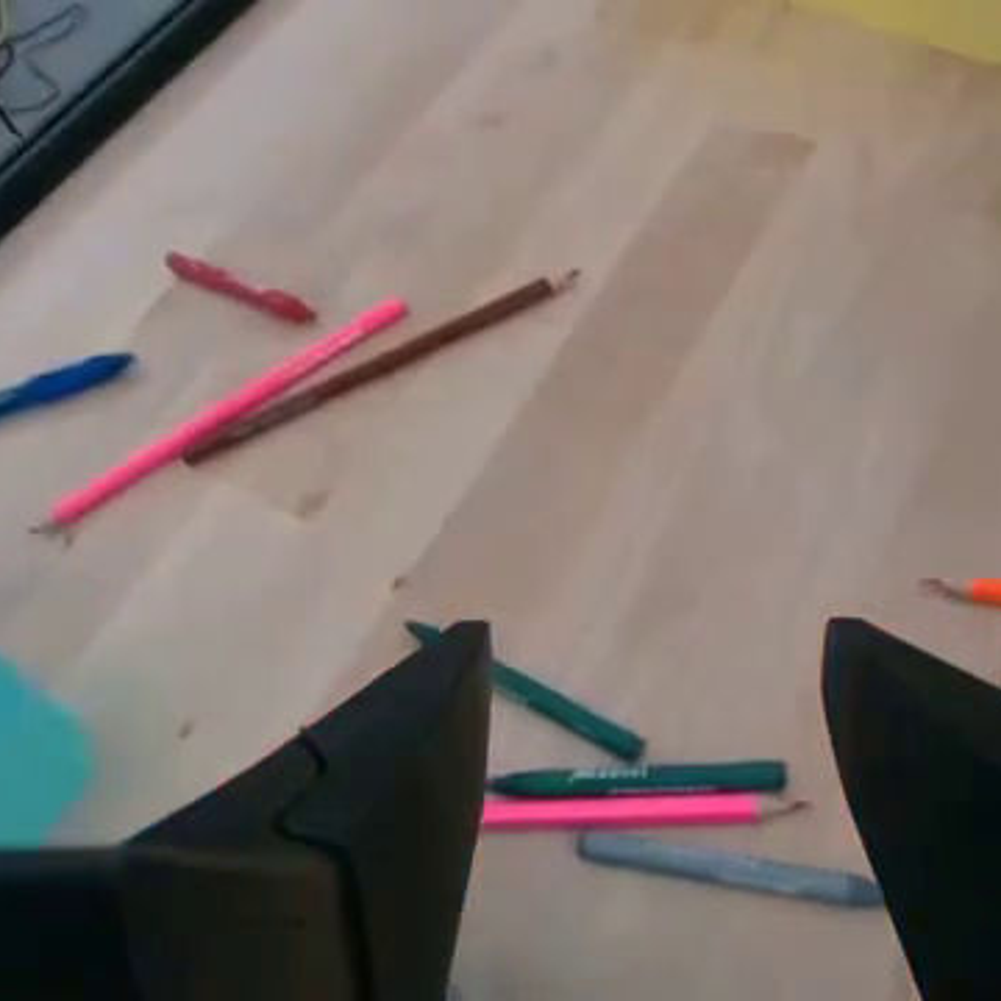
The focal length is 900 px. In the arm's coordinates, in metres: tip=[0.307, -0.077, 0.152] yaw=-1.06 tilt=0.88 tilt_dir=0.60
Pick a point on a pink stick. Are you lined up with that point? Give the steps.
Pink stick: pixel (268, 387)
Spot straight below the gripper: (681, 870)
Offset right in the image ≈ -0.155 m
Offset up in the image ≈ 0.186 m
Image right, in the arm's axes = (cos(yaw), sin(yaw)) = (cos(-1.06), sin(-1.06)) = (0.489, -0.872)
Image up, in the arm's axes = (-sin(yaw), cos(yaw)) = (0.872, 0.489)
Move = offset right · image right + offset up · image up = -0.155 · (0.489, -0.872) + 0.186 · (0.872, 0.489) = (0.086, 0.226) m
Target = tip + move = (0.307, -0.077) + (0.086, 0.226) = (0.393, 0.149) m
Distance to move = √(0.086² + 0.226²) = 0.242 m
Lined up (within 0.02 m)? 0.242 ≥ 0.02, so no
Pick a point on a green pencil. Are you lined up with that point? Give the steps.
Green pencil: pixel (513, 682)
Spot straight below the gripper: (681, 870)
Offset right in the image ≈ -0.051 m
Offset up in the image ≈ 0.057 m
Image right, in the arm's axes = (cos(yaw), sin(yaw)) = (cos(-1.06), sin(-1.06)) = (0.489, -0.872)
Image up, in the arm's axes = (-sin(yaw), cos(yaw)) = (0.872, 0.489)
Move = offset right · image right + offset up · image up = -0.051 · (0.489, -0.872) + 0.057 · (0.872, 0.489) = (0.025, 0.072) m
Target = tip + move = (0.307, -0.077) + (0.025, 0.072) = (0.332, -0.005) m
Distance to move = √(0.025² + 0.072²) = 0.076 m
Lined up (within 0.02 m)? 0.076 ≥ 0.02, so no
